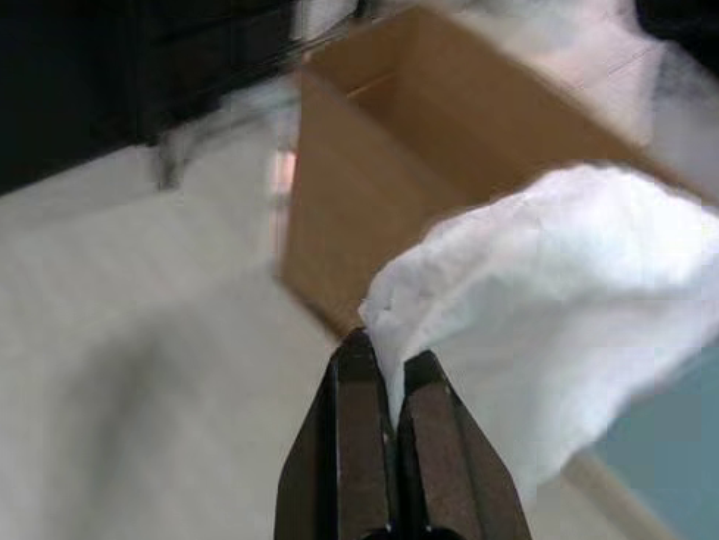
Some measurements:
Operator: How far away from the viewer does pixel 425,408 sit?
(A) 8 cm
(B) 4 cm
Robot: (A) 8 cm
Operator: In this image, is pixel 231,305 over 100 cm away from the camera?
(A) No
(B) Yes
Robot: (A) No
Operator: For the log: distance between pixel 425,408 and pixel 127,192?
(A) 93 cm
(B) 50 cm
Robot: (A) 93 cm
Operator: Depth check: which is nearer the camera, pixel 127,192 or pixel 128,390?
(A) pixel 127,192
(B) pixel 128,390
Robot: (B) pixel 128,390
